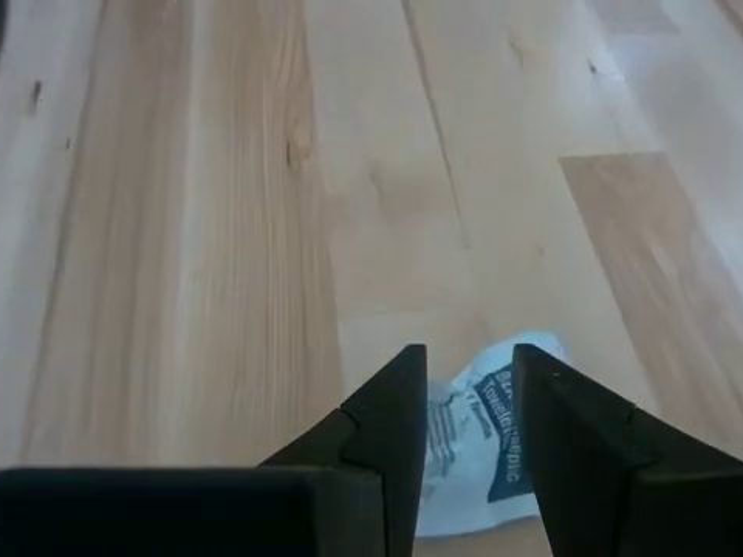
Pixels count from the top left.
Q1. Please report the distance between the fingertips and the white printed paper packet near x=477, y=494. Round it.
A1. About 3 centimetres from the white printed paper packet near x=477, y=494.

